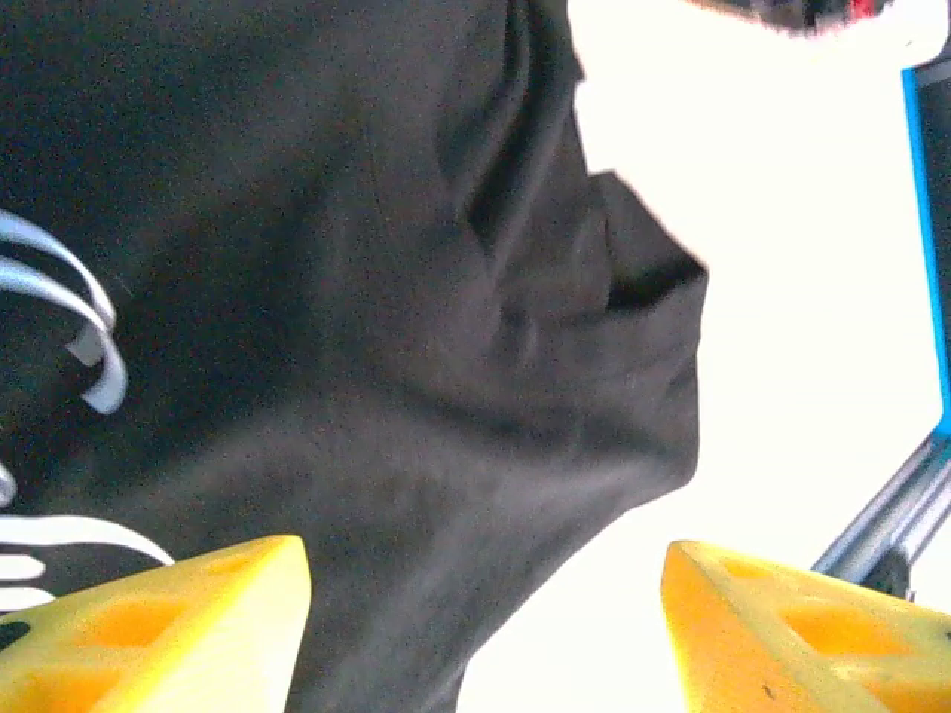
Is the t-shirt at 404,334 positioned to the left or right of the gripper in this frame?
Left

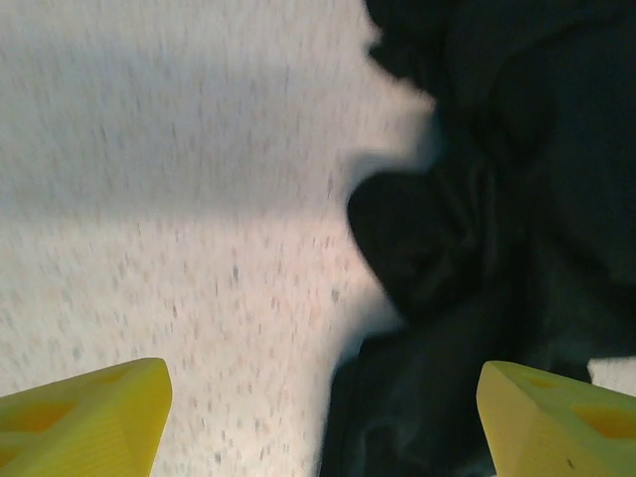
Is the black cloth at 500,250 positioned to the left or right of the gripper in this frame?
Right

